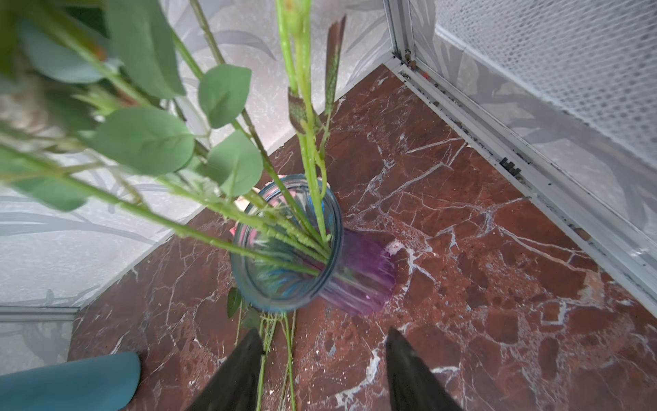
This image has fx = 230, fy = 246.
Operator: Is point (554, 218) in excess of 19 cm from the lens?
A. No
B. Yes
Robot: B. Yes
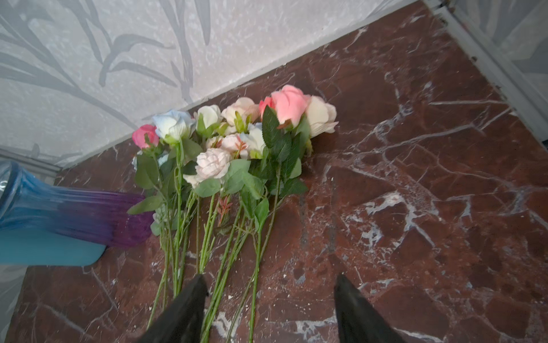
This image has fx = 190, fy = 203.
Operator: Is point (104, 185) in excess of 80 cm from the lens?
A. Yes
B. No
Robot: B. No
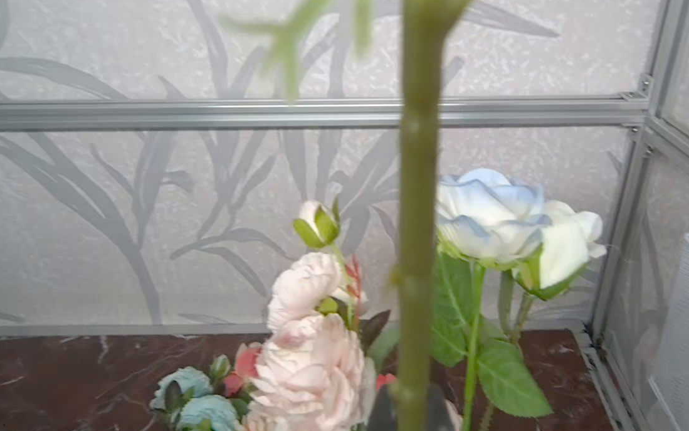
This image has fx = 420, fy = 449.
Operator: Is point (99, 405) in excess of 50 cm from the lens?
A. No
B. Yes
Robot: B. Yes
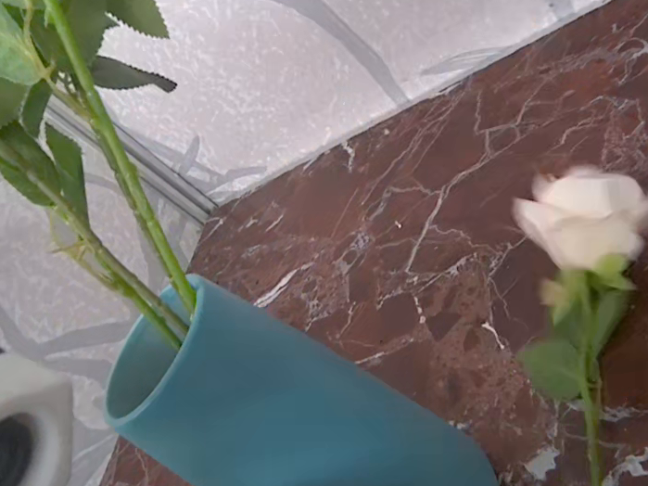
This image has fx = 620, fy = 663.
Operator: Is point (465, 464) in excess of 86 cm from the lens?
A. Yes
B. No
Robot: B. No
